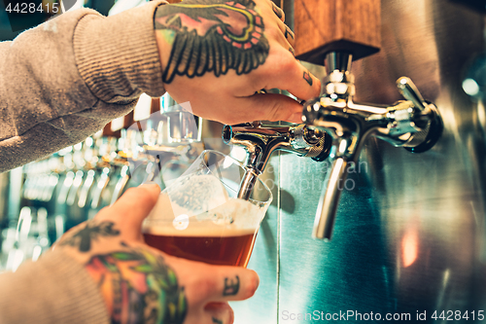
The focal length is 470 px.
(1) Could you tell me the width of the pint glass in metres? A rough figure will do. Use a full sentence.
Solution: Edge to edge, the pint glass spans 0.09 m.
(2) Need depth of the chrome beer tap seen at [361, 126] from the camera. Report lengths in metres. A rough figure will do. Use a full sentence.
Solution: From the lens, the chrome beer tap seen at [361, 126] is about 0.30 m away.
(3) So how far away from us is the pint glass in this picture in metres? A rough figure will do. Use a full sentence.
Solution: From the viewpoint of this photo, the pint glass is 0.32 m away.
